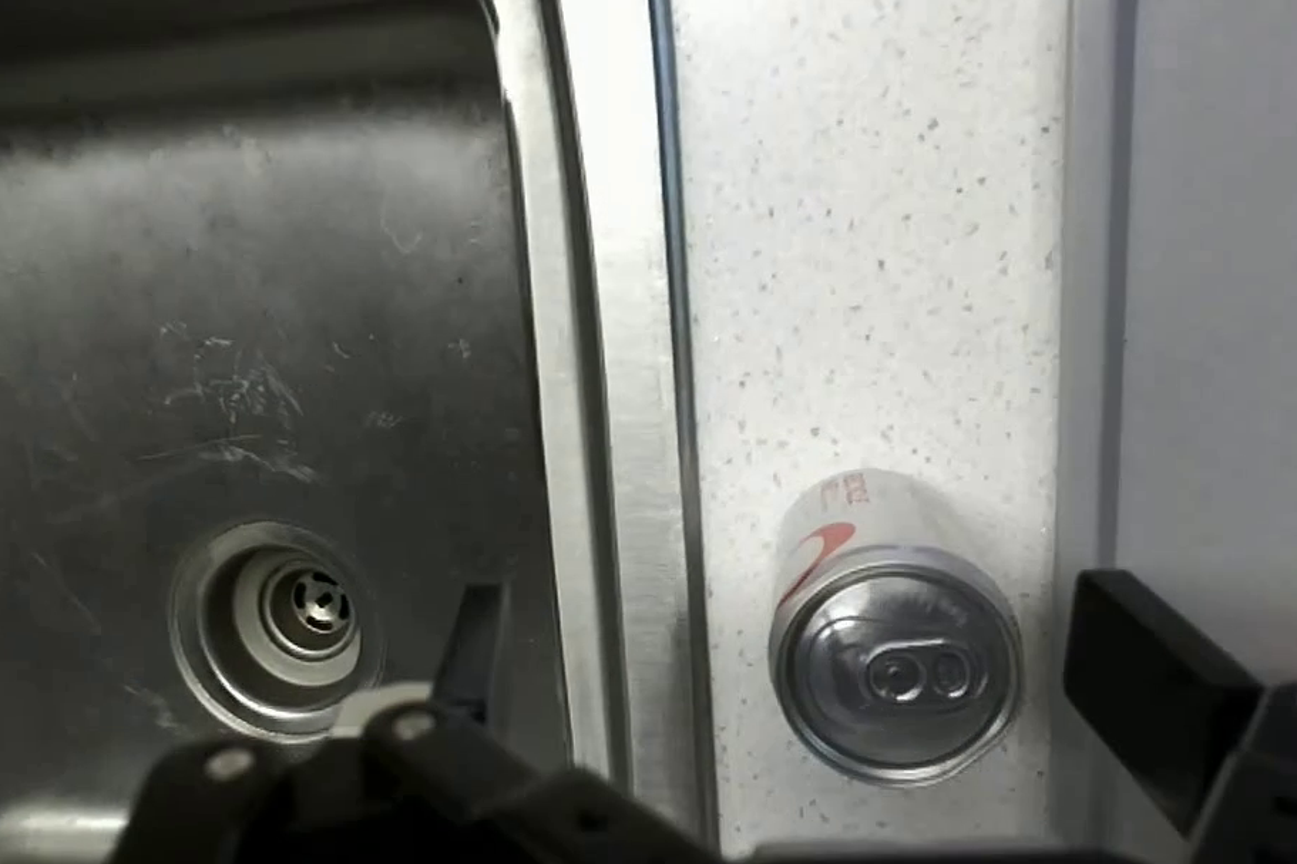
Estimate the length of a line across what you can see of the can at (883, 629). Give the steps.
Actual span ≈ 5.4 cm
Edge pixels: (775, 694), (982, 571)
Span in pixels = √((982 - 775)² + (694 - 571)²) = 241 px
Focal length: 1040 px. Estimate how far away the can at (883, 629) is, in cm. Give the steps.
Depth = focal length · actual span / span in pixels = 1040 · 5.4 / 241 = 23.3 cm
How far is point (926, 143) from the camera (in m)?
0.30
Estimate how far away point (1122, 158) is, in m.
0.29
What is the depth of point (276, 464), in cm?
50.7
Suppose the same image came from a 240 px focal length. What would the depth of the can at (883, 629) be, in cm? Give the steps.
Depth = focal length · actual span / span in pixels = 240 · 5.4 / 241 = 5.4 cm
